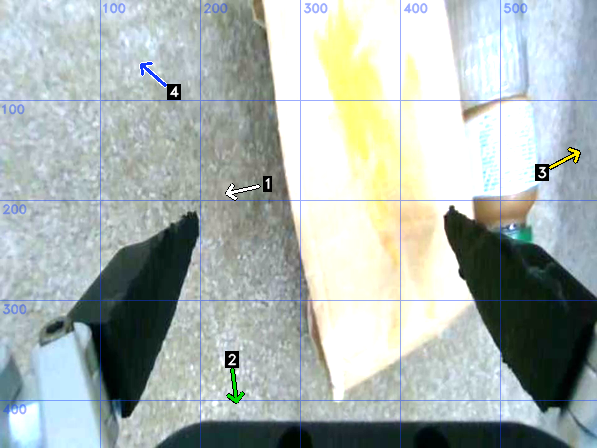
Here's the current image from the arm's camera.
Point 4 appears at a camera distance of 0.145 m.
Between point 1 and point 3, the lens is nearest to point 1.
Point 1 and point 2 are 0.083 m apart.
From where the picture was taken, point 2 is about 0.160 m away.
